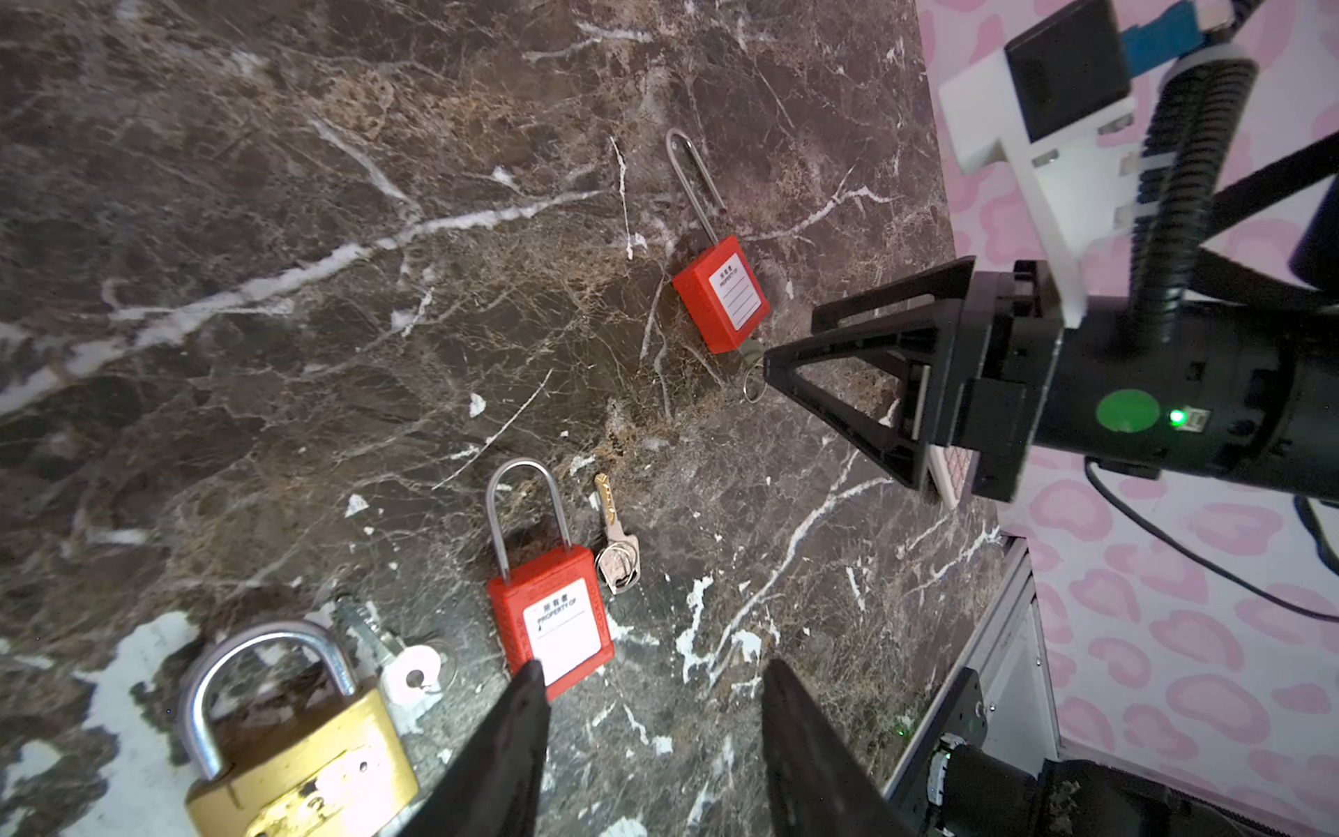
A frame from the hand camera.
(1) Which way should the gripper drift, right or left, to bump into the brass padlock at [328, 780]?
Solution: left
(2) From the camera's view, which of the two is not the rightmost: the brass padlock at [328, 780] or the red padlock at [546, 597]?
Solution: the brass padlock
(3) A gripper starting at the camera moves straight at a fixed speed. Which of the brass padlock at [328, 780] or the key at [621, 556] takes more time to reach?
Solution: the key
